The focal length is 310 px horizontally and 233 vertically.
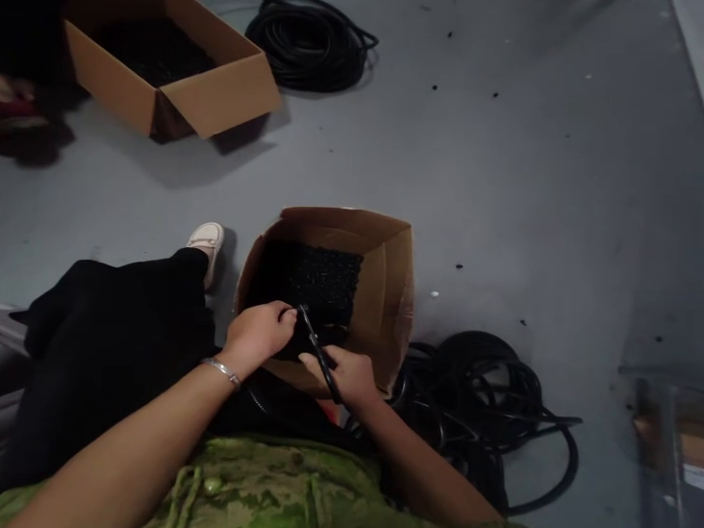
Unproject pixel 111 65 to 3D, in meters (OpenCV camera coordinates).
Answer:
(-0.563, -0.615, 0.615)

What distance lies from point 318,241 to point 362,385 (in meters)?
0.504

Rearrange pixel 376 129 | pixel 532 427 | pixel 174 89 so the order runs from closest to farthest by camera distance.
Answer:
pixel 174 89 < pixel 532 427 < pixel 376 129

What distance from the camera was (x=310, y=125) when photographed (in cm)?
103.8

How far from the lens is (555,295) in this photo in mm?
1296

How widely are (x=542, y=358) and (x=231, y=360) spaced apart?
122.0 cm

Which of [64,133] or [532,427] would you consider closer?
[64,133]

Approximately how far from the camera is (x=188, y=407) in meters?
0.248

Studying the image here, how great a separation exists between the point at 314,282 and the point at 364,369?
431 mm

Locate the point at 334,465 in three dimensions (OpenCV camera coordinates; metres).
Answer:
(-0.021, 0.258, 0.306)

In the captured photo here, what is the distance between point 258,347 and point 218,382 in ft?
0.188

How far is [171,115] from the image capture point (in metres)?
0.720

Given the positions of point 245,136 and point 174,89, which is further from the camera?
point 245,136

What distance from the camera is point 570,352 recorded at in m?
1.249

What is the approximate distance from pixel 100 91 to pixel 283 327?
0.975m

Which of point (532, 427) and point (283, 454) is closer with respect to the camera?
point (283, 454)

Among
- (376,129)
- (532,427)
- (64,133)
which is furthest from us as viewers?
(376,129)

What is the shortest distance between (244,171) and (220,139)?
0.148 metres

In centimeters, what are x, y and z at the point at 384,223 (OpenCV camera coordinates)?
(5.8, -10.8, 62.6)

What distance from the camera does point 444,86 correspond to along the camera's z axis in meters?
1.296

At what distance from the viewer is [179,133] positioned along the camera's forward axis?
78.5 centimetres

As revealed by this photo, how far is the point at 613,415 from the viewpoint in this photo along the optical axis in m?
1.275

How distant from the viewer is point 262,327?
336 mm
